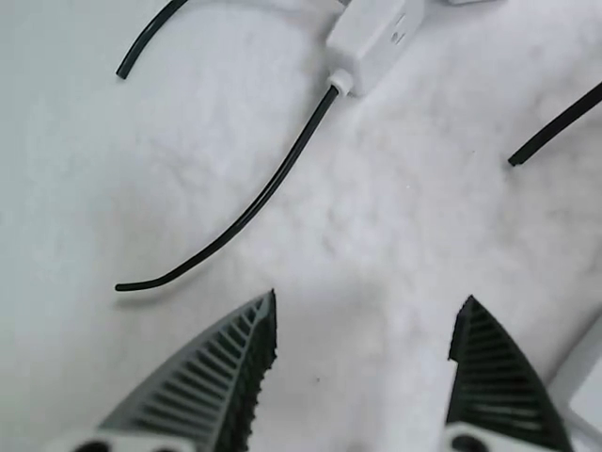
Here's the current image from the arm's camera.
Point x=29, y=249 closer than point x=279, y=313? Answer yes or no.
no
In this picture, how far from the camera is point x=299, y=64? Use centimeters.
18.0
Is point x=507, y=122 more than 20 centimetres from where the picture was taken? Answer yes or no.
no
